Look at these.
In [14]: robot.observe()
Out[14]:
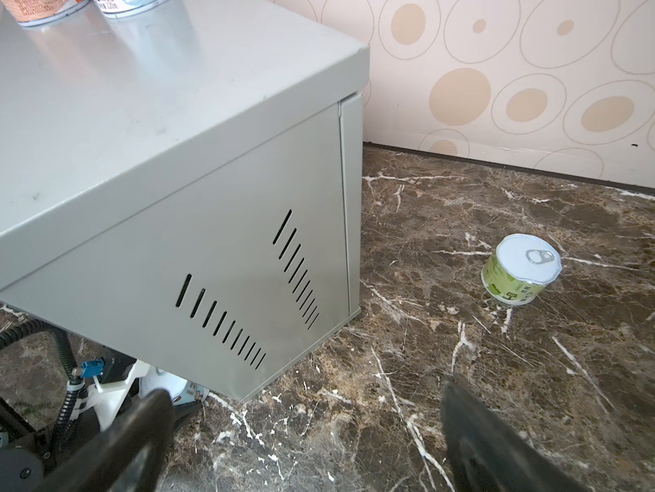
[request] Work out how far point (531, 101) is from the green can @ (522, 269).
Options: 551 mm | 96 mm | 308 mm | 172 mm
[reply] 308 mm
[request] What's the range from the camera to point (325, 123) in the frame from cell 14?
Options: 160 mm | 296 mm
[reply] 160 mm
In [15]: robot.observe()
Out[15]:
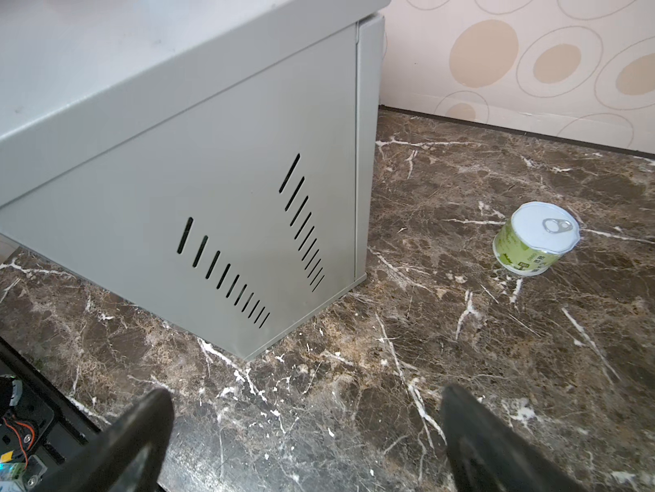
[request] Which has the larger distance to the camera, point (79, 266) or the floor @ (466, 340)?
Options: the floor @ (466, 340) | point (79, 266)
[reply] the floor @ (466, 340)
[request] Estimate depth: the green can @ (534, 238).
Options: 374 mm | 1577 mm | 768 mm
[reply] 374 mm
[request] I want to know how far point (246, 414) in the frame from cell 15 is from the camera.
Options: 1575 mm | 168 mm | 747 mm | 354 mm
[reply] 354 mm
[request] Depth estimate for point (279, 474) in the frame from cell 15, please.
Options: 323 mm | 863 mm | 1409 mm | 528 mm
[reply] 323 mm
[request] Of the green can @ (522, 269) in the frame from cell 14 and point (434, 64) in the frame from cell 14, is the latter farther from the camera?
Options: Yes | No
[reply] Yes
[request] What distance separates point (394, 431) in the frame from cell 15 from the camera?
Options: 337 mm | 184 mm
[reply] 337 mm
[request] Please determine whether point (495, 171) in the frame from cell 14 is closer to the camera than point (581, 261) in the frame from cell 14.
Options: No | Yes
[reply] No
